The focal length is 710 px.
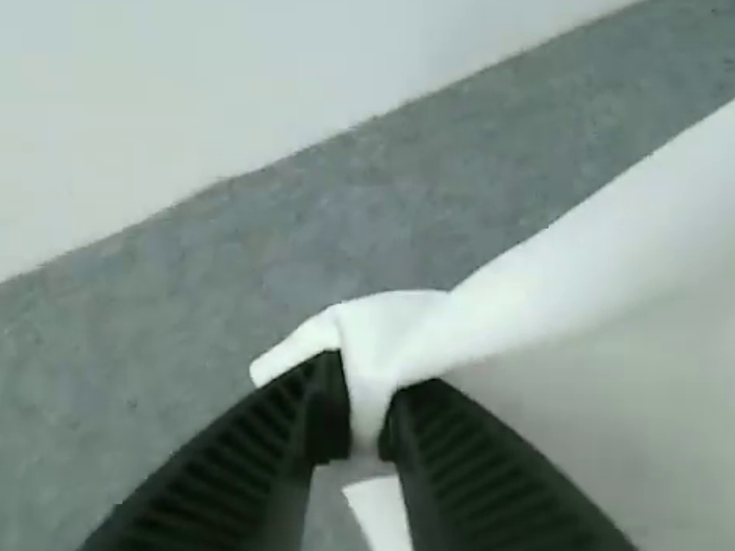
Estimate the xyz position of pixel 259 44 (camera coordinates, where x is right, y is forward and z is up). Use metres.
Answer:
(-0.058, 0.382, 0.125)

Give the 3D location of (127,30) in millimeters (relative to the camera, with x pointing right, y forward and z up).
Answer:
(-121, 362, 124)

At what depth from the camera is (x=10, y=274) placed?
461 millimetres

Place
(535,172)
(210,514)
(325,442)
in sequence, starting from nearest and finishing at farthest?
(210,514) < (325,442) < (535,172)

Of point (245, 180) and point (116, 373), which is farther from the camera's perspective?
point (245, 180)

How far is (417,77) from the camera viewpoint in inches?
16.43

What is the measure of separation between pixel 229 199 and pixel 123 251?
0.073 m

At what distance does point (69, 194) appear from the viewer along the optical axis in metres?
0.428

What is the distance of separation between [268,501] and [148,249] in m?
0.360

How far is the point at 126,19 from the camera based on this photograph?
358mm

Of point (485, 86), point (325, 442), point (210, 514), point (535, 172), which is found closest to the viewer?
point (210, 514)

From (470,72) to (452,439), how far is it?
1.147ft

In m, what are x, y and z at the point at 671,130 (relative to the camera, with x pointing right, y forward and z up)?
(0.153, 0.350, 0.073)

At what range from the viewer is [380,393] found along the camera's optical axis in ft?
0.413

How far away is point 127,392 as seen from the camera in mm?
380

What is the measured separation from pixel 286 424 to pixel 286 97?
0.325 metres

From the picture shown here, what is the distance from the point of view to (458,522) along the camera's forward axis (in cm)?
9.2

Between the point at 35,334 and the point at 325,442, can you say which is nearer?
the point at 325,442

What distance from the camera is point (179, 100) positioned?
0.397 m

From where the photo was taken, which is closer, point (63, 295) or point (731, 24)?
point (731, 24)

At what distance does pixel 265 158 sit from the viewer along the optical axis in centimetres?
43.6

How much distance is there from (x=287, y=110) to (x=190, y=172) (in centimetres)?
7.3

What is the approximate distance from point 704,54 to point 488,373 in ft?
1.019
